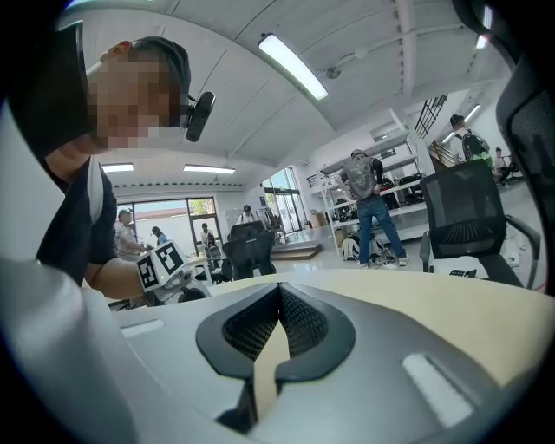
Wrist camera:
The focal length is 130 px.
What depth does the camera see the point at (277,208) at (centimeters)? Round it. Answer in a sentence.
From the lens, the point at (277,208) is about 499 centimeters away.
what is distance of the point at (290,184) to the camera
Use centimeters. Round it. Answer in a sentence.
The point at (290,184) lies at roughly 522 centimeters from the camera.
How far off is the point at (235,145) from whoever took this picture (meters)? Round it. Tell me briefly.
The point at (235,145) is at a depth of 2.65 meters.
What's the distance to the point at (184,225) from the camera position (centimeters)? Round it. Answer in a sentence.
The z-distance from the camera to the point at (184,225) is 367 centimeters.
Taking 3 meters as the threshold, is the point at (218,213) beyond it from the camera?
yes
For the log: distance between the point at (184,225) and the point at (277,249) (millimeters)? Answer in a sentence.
In the real scene, the point at (184,225) and the point at (277,249) are separated by 3117 millimeters, point to point.
